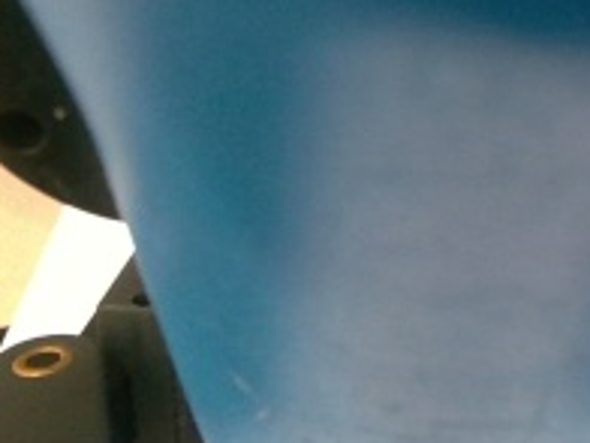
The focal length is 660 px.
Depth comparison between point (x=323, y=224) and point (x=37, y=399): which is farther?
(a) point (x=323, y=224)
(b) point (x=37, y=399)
b
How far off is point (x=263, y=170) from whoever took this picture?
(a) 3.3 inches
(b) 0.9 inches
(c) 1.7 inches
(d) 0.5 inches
c
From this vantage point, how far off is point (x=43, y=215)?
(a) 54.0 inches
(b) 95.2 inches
a
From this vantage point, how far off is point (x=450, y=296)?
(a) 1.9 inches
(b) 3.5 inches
a
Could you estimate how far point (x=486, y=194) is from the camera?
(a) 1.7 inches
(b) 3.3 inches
a
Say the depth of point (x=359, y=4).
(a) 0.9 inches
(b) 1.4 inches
b
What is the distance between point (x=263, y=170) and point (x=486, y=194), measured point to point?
0.6 inches
